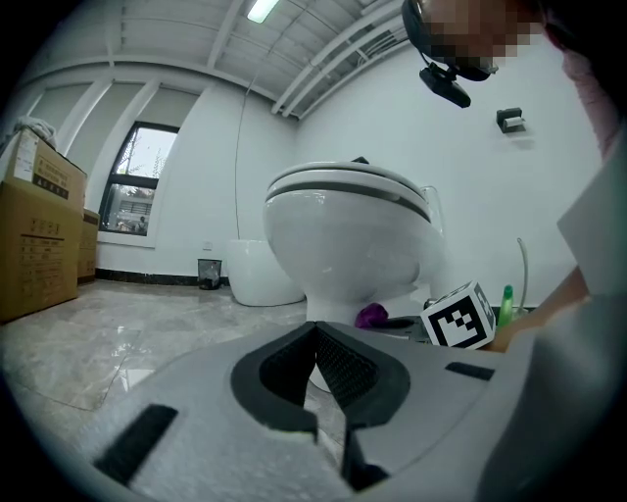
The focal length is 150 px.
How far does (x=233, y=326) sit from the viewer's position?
562mm

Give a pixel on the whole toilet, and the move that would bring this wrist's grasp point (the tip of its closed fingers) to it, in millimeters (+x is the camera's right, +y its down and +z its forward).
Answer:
(343,235), offset (32, -72, 82)

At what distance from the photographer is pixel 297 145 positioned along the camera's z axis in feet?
6.450

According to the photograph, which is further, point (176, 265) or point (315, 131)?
point (315, 131)

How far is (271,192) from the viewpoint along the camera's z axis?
0.228m

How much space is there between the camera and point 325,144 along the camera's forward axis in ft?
4.844

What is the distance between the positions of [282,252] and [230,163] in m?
1.814

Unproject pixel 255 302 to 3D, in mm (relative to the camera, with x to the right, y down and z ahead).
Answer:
(-357, 326, 847)

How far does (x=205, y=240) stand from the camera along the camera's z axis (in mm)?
1293

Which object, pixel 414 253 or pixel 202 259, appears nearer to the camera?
pixel 414 253

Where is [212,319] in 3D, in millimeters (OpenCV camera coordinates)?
(-485, 334, 589)

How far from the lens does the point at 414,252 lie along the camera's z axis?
0.243 metres

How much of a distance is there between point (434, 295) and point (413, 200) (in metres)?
0.752

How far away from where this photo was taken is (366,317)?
9.77 inches

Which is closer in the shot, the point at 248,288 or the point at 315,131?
the point at 248,288

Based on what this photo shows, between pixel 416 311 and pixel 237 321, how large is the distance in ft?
2.593

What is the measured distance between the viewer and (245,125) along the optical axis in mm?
1517

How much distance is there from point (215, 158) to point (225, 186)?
1.229 feet
